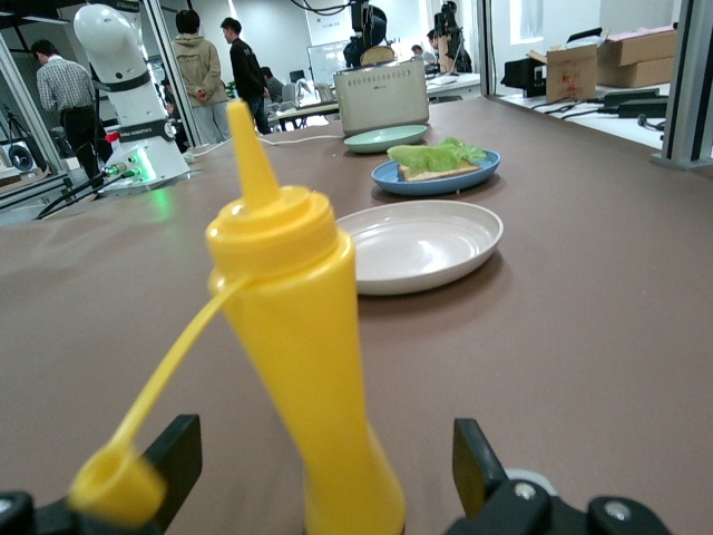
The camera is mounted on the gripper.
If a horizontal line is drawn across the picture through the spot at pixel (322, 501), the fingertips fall above it.
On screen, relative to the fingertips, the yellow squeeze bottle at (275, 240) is higher.
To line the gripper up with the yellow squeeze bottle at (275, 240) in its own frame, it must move 7.3 cm up.
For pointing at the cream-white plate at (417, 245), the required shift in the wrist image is up.
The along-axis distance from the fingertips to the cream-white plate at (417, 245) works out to 29.0 cm.
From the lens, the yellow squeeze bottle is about 10.9 cm away.
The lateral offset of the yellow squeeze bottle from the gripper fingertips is 1.1 cm left.
